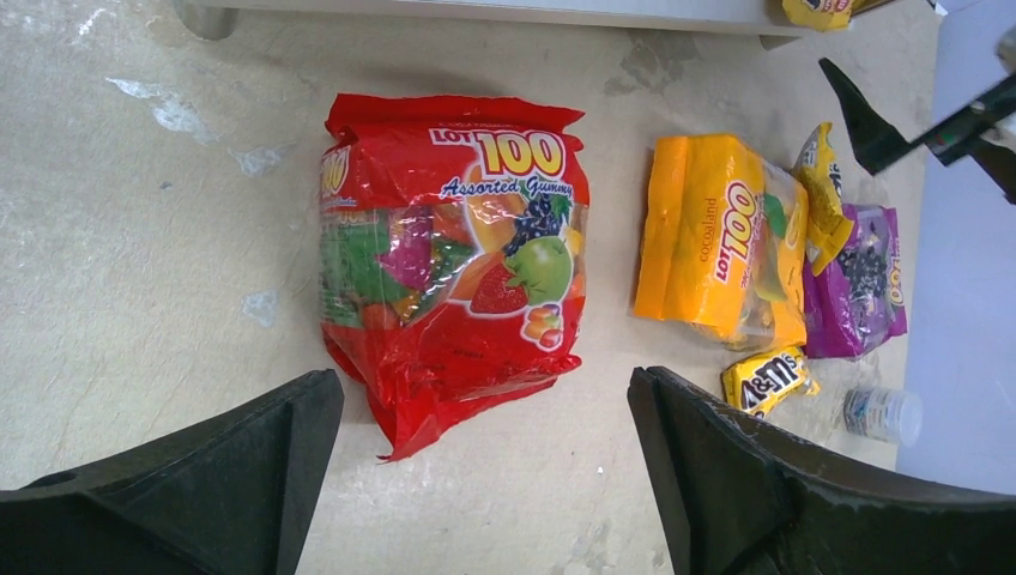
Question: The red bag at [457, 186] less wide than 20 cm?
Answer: Yes

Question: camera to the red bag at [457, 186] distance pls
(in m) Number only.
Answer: 0.215

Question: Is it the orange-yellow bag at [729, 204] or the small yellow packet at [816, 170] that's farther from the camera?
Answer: small yellow packet

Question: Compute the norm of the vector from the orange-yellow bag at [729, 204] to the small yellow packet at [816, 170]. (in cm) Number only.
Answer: 16.4

